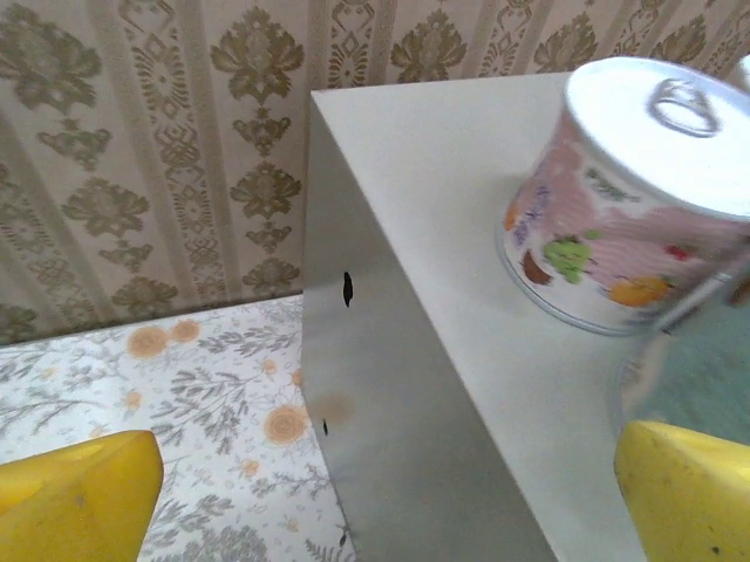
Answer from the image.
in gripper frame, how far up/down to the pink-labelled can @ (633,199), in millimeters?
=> up: 39 mm
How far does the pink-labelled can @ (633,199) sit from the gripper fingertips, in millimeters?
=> 90 mm
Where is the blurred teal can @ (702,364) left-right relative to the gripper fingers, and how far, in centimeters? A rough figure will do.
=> right: 8 cm
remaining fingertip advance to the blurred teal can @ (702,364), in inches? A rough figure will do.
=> 1 in
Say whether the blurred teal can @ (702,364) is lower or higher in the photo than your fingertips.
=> higher
